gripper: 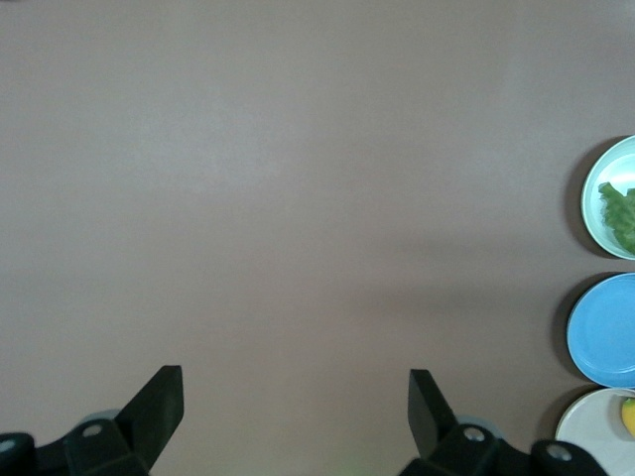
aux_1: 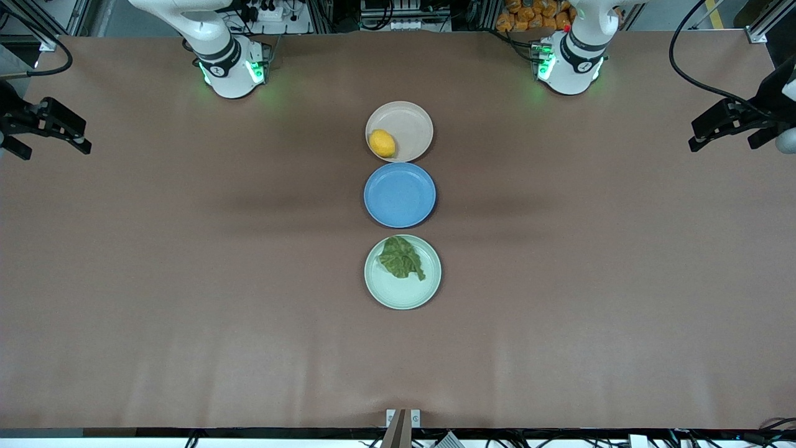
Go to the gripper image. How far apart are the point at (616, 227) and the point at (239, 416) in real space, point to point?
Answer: 697mm
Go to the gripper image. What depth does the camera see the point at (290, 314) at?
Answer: 642mm
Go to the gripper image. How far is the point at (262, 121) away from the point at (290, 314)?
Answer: 316mm
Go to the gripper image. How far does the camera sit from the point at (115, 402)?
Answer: 667mm
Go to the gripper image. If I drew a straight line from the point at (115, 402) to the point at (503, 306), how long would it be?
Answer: 686mm
